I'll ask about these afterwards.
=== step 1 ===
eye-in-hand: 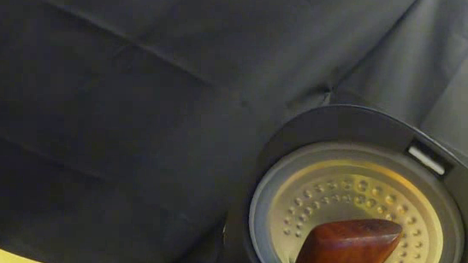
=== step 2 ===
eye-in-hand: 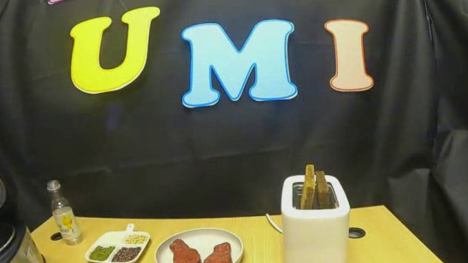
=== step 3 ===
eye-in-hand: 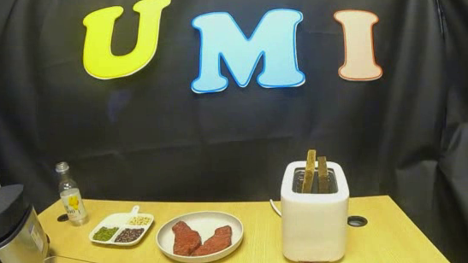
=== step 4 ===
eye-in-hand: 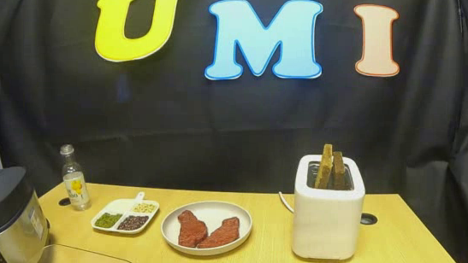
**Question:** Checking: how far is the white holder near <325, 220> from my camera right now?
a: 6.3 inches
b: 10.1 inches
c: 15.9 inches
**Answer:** c

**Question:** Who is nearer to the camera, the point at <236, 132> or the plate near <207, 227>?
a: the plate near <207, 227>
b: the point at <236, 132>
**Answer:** a

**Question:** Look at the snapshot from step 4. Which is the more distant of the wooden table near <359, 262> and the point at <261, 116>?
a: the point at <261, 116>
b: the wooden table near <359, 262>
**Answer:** a

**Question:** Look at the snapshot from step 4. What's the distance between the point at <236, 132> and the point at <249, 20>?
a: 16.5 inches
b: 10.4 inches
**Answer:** a

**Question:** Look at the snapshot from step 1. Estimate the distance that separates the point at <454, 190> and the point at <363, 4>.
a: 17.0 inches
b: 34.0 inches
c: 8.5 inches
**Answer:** b

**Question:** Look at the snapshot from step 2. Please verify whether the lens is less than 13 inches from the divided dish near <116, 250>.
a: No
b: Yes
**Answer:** a

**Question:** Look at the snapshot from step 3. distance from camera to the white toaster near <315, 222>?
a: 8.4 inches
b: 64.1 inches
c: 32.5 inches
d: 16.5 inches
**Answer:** d

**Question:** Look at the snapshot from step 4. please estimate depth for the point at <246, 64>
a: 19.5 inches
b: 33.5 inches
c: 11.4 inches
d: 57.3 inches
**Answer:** b

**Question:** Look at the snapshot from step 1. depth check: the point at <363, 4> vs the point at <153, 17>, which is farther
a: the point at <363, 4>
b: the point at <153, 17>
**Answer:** a

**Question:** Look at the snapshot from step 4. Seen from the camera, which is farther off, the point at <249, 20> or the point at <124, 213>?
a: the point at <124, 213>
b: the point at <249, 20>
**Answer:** b

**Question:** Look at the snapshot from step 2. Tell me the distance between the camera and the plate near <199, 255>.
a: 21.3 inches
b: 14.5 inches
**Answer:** a

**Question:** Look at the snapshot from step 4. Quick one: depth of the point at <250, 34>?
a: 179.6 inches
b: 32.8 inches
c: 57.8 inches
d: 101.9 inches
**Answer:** b

